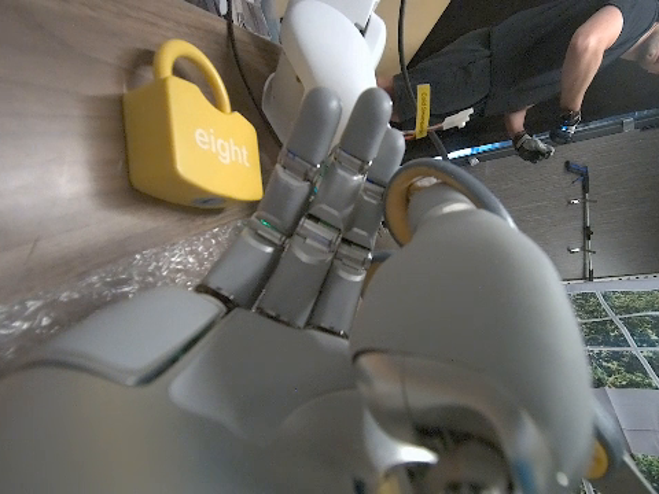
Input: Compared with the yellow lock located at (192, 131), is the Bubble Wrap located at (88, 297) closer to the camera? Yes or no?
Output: Yes.
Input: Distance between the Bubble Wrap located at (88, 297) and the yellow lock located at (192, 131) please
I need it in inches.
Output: They're about 3.2 in apart.
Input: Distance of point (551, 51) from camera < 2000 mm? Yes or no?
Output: Yes.
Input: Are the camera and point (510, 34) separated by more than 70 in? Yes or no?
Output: No.
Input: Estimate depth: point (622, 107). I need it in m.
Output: Looks like 1.433 m.
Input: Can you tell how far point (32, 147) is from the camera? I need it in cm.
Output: Maybe 13.0 cm.
